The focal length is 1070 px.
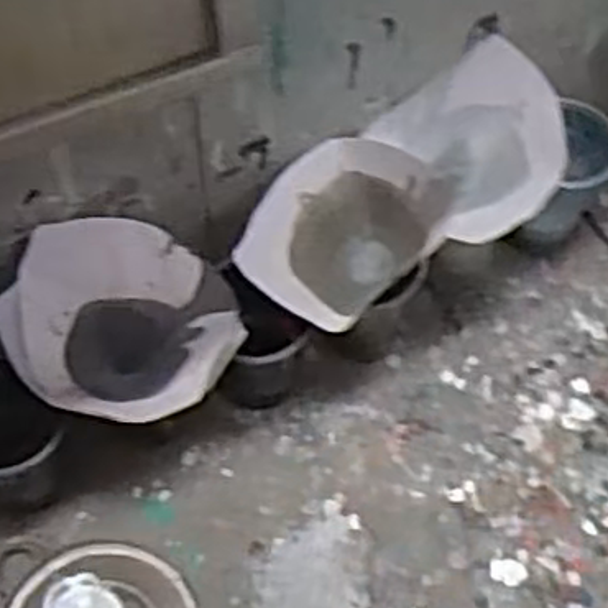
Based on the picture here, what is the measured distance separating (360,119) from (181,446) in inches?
9.37

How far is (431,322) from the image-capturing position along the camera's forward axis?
743 mm

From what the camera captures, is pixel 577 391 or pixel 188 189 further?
pixel 577 391

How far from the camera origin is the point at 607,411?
716 millimetres

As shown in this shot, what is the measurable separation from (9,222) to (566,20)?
1.188ft

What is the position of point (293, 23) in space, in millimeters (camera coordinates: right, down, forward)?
(-6, -147, 562)

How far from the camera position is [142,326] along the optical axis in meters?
0.668

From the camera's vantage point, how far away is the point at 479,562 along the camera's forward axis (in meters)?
0.664

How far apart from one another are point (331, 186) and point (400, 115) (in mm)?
63

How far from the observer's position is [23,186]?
0.572 meters

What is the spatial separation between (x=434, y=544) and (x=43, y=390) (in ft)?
0.855

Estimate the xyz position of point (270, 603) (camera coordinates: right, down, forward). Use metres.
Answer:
(-0.021, 0.181, 0.652)

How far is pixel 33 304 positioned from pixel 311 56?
0.207 meters

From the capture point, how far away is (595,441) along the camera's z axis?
0.707 meters

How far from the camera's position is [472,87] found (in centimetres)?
67.2

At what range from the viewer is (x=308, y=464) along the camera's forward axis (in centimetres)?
69.4

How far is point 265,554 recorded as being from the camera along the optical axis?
665 mm

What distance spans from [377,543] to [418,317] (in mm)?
160

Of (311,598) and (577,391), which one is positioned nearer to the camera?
(311,598)

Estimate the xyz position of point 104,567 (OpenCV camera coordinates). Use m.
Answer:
(-0.095, 0.126, 0.510)

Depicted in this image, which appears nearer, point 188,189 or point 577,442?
point 188,189
